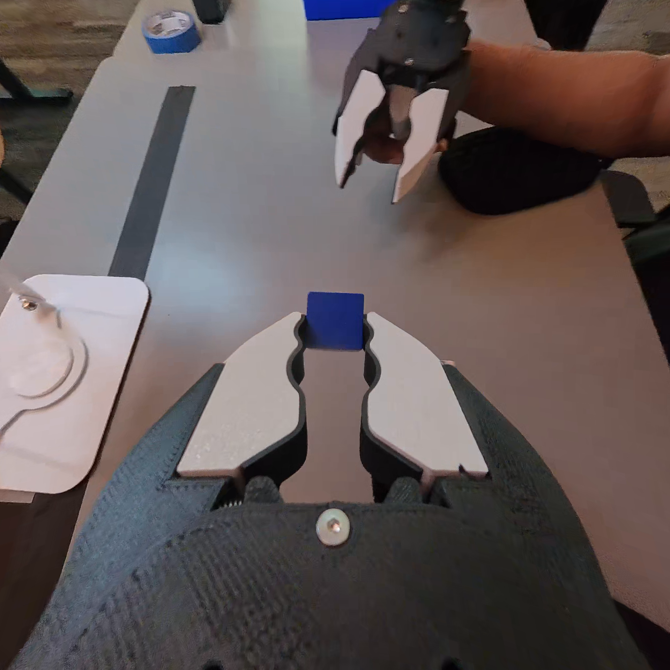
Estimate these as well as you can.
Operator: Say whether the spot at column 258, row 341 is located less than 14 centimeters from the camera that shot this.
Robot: yes
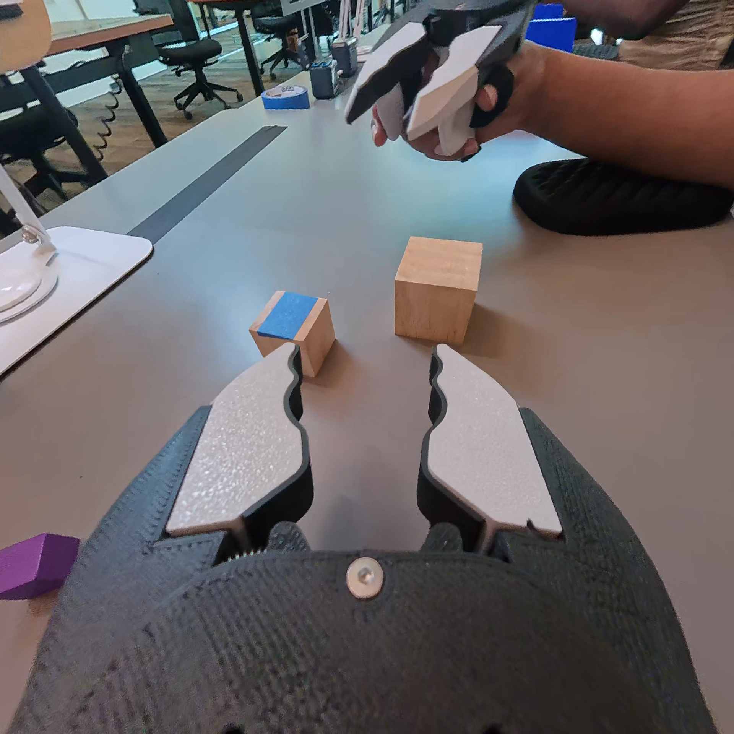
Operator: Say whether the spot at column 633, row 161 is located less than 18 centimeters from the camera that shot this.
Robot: no
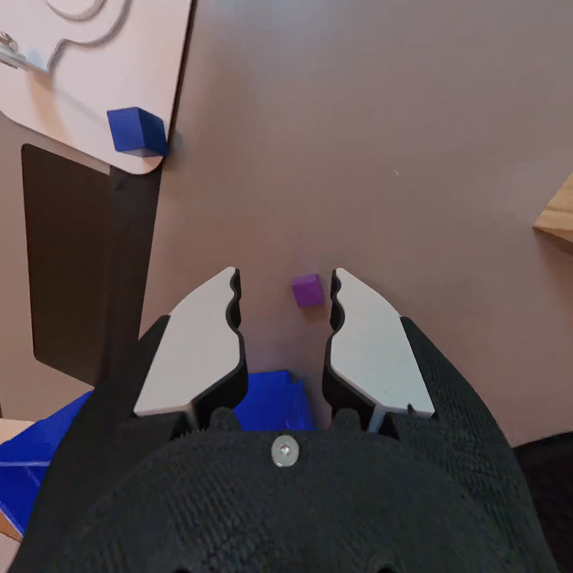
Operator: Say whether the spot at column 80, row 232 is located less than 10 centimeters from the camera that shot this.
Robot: no
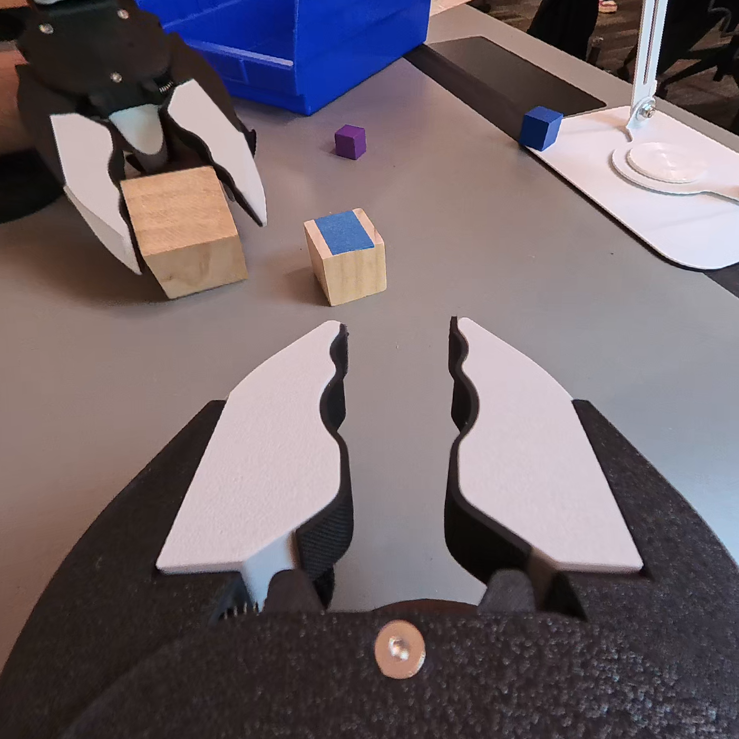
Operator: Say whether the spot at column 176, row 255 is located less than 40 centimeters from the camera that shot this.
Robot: yes
